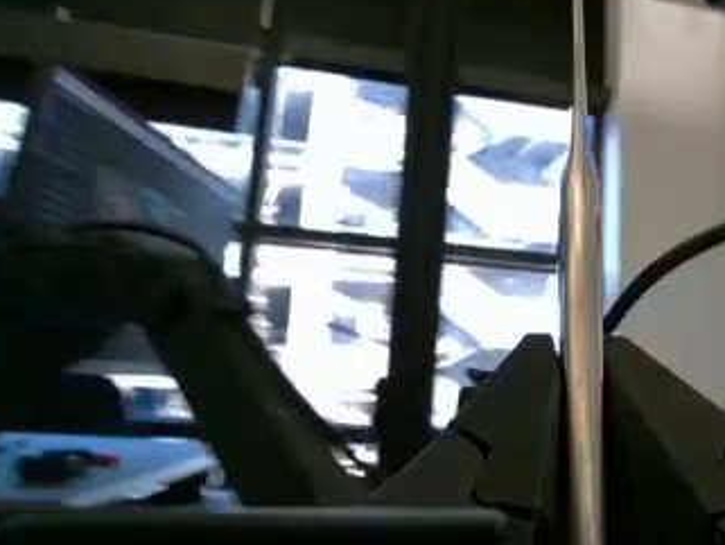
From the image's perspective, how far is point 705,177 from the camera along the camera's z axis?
2950 mm

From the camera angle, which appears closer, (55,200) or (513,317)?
(55,200)

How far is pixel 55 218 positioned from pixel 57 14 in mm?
2573

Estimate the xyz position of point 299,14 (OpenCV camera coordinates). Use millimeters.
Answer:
(-266, -1132, 3266)

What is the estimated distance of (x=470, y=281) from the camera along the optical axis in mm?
3330

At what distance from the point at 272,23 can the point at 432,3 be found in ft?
9.47

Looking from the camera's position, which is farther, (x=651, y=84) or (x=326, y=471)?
(x=651, y=84)

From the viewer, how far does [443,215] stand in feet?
1.69

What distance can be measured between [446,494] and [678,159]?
3.25 metres

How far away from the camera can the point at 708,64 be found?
301.5cm

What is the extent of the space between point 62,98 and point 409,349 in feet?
2.07

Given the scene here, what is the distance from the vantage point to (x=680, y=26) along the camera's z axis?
120.75 inches

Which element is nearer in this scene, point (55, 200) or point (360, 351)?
point (55, 200)

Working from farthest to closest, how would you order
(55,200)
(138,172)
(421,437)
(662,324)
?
(662,324) > (138,172) > (55,200) > (421,437)

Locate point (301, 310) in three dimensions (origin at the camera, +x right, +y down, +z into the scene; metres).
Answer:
(-0.243, 0.162, 3.243)

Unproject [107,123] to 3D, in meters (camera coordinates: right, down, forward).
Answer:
(-0.327, -0.197, 1.027)

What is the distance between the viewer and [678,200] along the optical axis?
116.01 inches

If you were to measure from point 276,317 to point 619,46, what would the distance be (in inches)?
75.49

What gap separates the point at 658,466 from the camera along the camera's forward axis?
0.219 ft

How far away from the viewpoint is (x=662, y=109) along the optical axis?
9.880 ft

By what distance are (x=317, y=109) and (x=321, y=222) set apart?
50.1cm

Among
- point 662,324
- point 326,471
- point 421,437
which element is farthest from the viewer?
point 662,324

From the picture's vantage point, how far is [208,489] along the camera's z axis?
127.4cm
